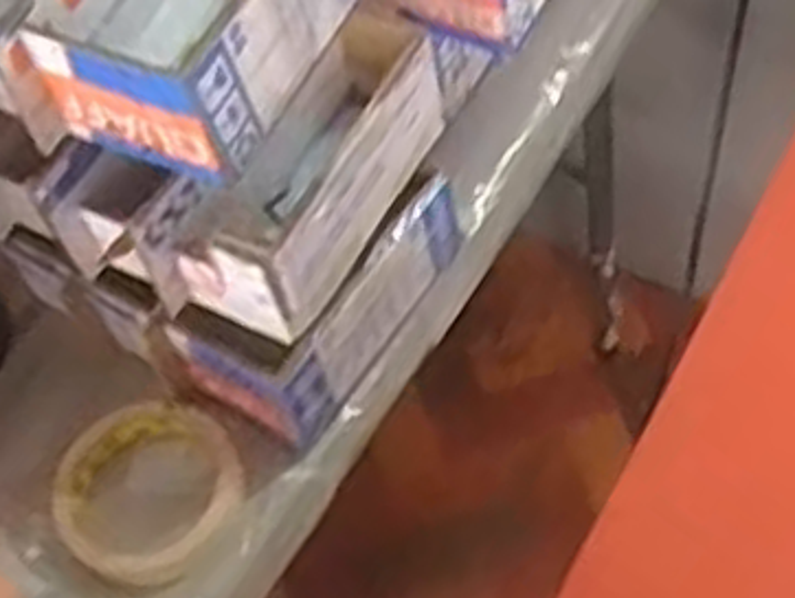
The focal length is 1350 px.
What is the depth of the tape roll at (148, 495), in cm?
70.9
